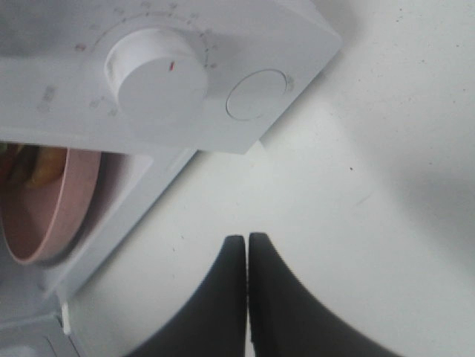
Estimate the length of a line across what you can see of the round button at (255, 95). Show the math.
Physical span ≈ 3.2 cm
Opposite edges: (230, 115), (283, 75)
Span in the image = √((283 − 230)² + (115 − 75)²) = 66 px
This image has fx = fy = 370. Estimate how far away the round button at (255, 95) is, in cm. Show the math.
Depth = focal length × physical span ÷ span in the image = 370 × 3.2 ÷ 66 = 17.9 cm
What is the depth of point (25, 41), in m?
0.120
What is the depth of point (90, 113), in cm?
15.5
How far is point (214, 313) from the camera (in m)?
0.073
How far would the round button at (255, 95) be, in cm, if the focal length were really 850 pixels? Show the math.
Depth = focal length × physical span ÷ span in the image = 850 × 3.2 ÷ 66 = 41.2 cm
